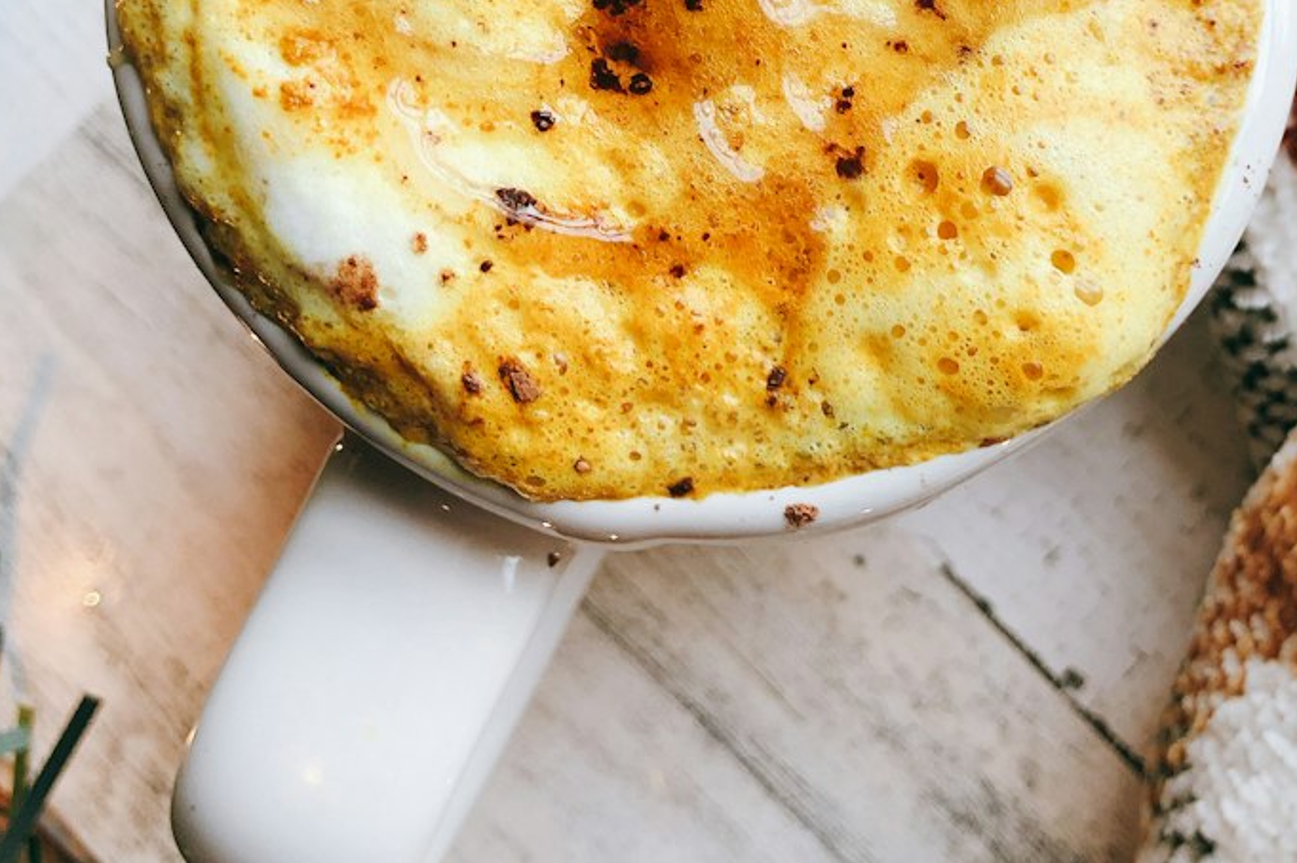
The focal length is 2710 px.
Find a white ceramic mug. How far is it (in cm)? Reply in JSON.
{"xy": [482, 584], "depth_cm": 22.4}
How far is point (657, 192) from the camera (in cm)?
21.5
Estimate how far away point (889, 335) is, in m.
0.213
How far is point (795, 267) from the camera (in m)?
0.214
